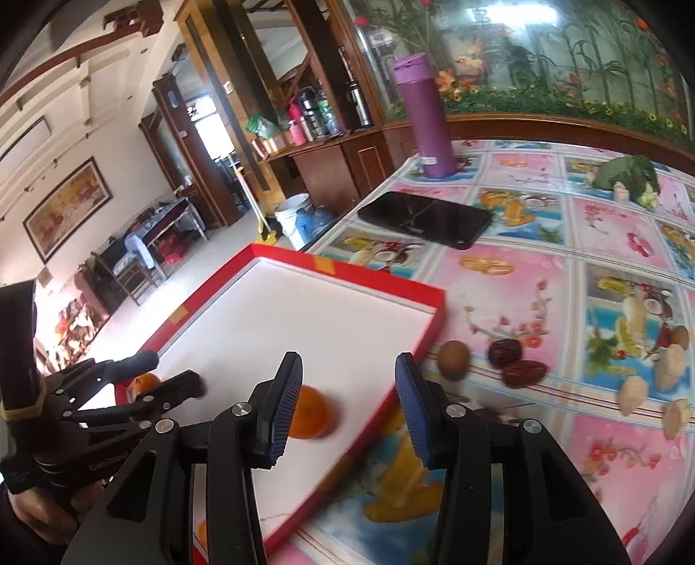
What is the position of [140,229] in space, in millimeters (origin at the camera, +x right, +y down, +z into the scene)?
(-2704, -798, 2687)

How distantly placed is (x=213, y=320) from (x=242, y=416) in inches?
9.45

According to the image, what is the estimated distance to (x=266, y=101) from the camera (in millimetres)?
1649

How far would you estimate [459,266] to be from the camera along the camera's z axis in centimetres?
23.5

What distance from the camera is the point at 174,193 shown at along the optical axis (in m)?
3.790

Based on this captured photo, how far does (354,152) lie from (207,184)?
2.659 m

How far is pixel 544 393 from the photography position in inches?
4.85

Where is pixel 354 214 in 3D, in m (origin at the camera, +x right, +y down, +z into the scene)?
(0.013, -0.108, 0.370)

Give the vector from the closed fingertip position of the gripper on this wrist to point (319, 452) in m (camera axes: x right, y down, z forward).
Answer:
(-0.018, 0.066, 0.017)

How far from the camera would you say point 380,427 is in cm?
14.7

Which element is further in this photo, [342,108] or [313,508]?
[342,108]

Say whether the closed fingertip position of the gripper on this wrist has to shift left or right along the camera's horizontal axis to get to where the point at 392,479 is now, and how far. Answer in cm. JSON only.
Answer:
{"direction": "right", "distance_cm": 2.5}

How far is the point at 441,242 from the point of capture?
26.6 centimetres

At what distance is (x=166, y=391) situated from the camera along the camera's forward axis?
0.442ft

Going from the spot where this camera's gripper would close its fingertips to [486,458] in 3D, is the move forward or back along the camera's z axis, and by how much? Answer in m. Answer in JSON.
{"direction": "back", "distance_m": 0.077}

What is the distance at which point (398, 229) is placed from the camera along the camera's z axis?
31.0 centimetres

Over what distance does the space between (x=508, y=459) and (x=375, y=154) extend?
1506mm

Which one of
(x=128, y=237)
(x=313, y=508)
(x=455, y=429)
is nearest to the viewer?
(x=455, y=429)

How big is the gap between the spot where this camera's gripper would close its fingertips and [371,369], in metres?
0.060

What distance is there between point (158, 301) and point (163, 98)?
266.0cm

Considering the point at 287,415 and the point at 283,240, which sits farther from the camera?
the point at 283,240

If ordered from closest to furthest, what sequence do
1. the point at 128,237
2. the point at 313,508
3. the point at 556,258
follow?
the point at 313,508, the point at 556,258, the point at 128,237

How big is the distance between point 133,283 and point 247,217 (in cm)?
182.7

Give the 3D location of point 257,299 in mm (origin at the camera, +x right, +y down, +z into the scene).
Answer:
(-96, 10, 282)

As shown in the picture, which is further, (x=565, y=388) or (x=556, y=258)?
(x=556, y=258)

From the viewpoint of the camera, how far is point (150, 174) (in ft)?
11.472

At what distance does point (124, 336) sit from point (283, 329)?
10.427 ft
